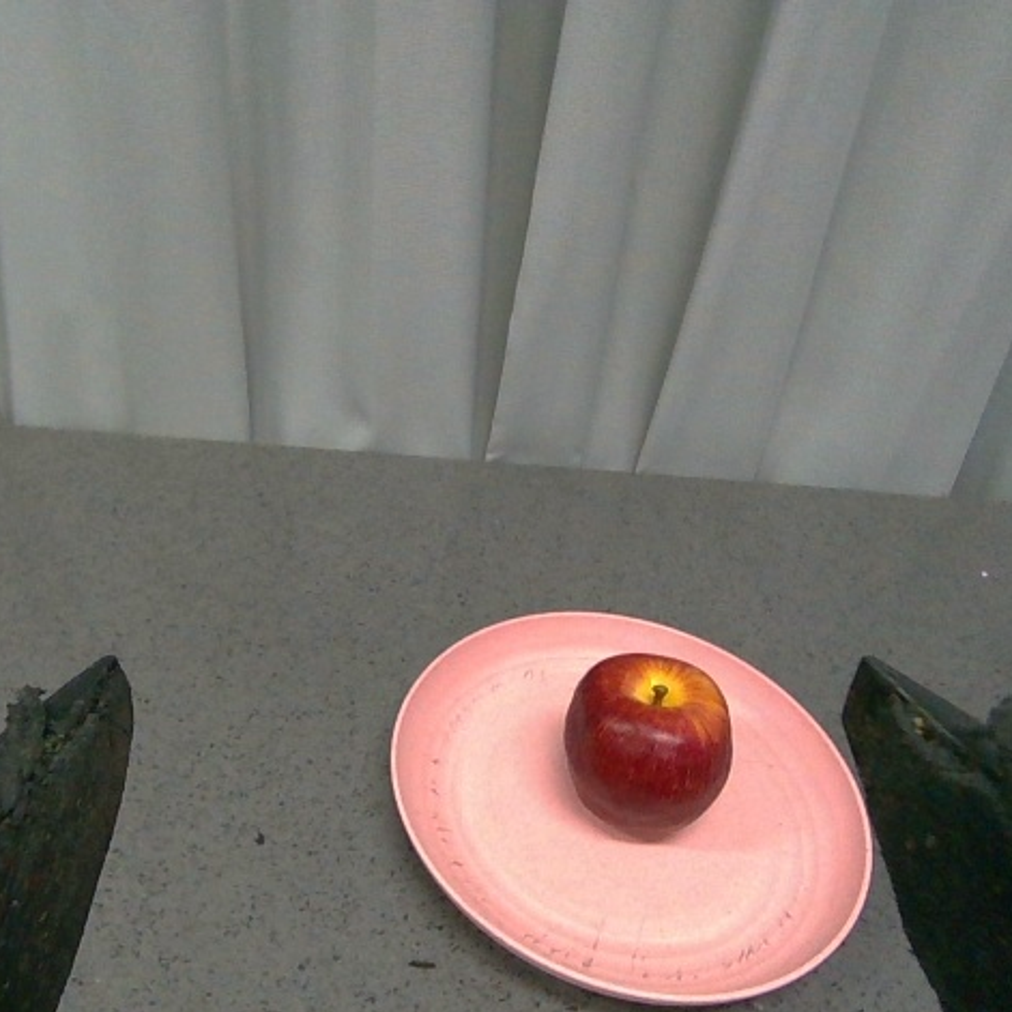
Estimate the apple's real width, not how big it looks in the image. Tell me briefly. About 73 millimetres.
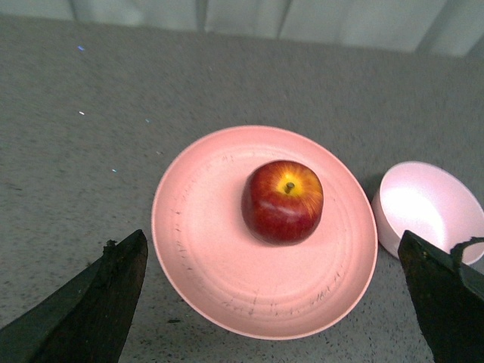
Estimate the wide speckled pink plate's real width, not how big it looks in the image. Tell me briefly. About 224 millimetres.
